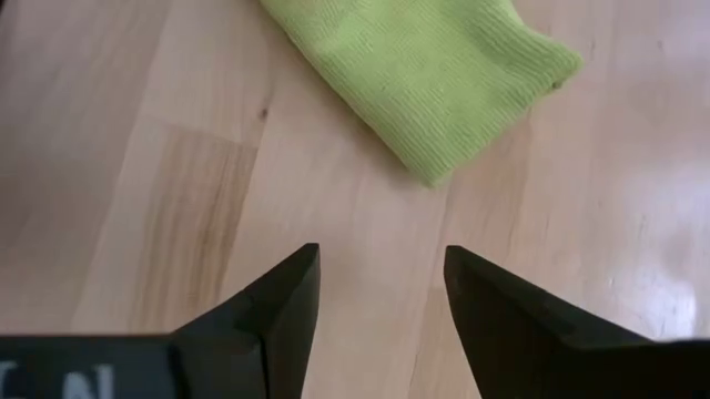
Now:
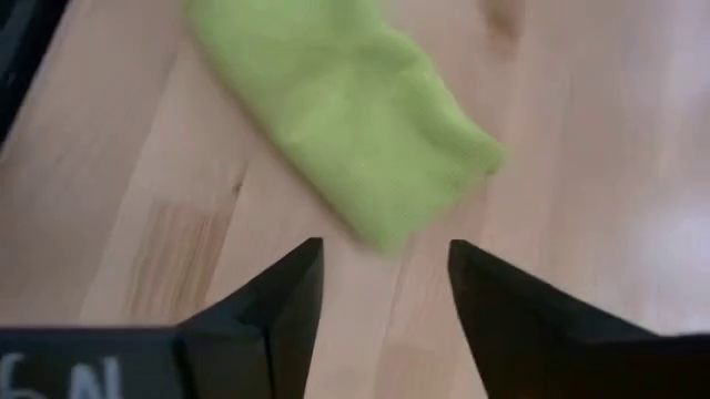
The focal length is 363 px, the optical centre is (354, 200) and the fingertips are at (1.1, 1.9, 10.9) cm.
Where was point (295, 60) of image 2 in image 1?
out of view
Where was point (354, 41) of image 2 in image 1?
out of view
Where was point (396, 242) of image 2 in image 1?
[445, 171]
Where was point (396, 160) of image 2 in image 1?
[444, 75]
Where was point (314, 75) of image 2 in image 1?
out of view
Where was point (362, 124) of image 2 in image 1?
[404, 33]
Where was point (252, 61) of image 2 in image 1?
out of view
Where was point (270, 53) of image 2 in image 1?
out of view
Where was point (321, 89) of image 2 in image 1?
out of view
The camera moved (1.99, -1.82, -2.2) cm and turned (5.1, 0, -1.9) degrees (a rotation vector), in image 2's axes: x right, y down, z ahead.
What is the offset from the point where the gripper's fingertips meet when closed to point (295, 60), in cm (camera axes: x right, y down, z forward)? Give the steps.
In image 1: out of view, so can't triangulate
Estimated depth ≈ 17.7 cm
Right of the camera = (x − centre x) × depth ÷ focal length = (295 − 354) × 17.7 ÷ 363 = -2.9 cm
Down from the camera = (y − centre y) × depth ÷ focal length = (60 − 200) × 17.7 ÷ 363 = -6.8 cm
Offset = (right, down, depth) − fingertips = (-2.9, -6.8, 17.7) − (1.1, 1.9, 10.9) = (-4.0, -8.7, 6.8) cm
Between the fingers? no
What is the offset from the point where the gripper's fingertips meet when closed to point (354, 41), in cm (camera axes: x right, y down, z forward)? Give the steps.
In image 1: out of view, so can't triangulate
Estimated depth ≈ 17.9 cm
Right of the camera = (x − centre x) × depth ÷ focal length = (354 − 354) × 17.9 ÷ 363 = 0.0 cm
Down from the camera = (y − centre y) × depth ÷ focal length = (41 − 200) × 17.9 ÷ 363 = -7.8 cm
Offset = (right, down, depth) − fingertips = (0.0, -7.8, 17.9) − (1.1, 1.9, 10.9) = (-1.1, -9.7, 7.0) cm
Between the fingers? no
